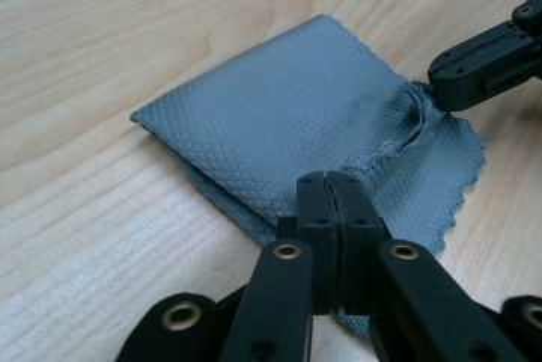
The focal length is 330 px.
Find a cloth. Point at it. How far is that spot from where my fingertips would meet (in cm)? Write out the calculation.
Where the fingertips would meet: at (323, 200), depth ≈ 11.2 cm
Cloth: at (303, 109), depth ≈ 14.4 cm
Forward = object depth - fingertip depth = 14.4 - 11.2 = 3.2 cm
Right of the fingertips ≈ -0.6 cm
Down from the fingertips ≈ -3.8 cm
Total distance = √(forward² + right² + down²) = √(3.2² + (-0.6)² + (-3.8)²) = 5.0 cm
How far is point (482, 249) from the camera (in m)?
0.138
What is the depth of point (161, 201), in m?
0.121
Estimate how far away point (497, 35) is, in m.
0.138
